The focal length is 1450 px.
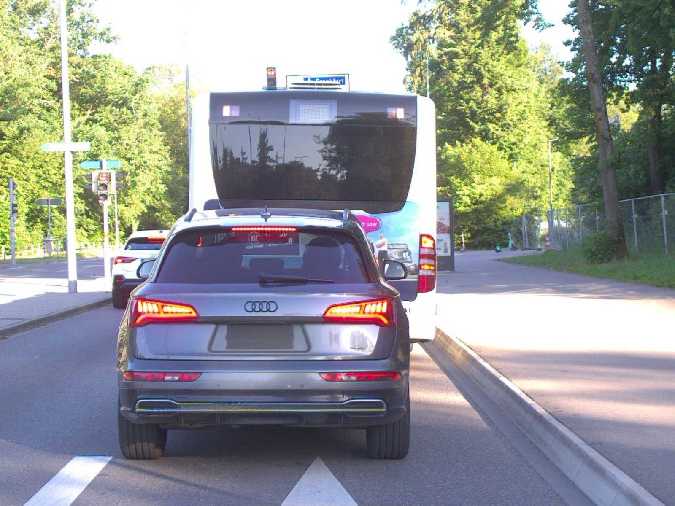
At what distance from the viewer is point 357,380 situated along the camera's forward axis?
28.4 feet

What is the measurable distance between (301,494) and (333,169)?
21.3ft

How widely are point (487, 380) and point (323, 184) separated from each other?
2.53 metres

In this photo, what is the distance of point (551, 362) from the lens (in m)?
14.2

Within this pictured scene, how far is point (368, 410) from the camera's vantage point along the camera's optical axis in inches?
341

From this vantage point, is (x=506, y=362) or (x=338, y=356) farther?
(x=506, y=362)

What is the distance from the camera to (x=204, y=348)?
8717 millimetres

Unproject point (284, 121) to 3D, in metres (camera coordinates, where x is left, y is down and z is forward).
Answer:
(0.53, -1.31, 14.50)

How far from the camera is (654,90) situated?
4809 centimetres

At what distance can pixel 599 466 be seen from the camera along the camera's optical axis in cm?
834

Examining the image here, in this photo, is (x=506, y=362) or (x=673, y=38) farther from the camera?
(x=673, y=38)

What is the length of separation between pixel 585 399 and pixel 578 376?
178cm

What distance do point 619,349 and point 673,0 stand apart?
28704 millimetres

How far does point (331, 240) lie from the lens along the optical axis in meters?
9.25

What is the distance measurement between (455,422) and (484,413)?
69cm

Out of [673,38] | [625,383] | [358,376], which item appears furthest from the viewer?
[673,38]

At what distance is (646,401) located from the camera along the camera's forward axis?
11011 millimetres

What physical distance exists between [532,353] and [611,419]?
518 cm

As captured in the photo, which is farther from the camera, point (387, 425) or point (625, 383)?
point (625, 383)

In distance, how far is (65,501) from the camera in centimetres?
804

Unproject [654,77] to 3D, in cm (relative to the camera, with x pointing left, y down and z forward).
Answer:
(-1095, -602, 4986)

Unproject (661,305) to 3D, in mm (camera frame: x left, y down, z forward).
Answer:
(-5043, 817, 22505)

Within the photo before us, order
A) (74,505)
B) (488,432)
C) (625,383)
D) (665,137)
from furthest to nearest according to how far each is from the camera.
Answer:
(665,137) > (625,383) > (488,432) > (74,505)
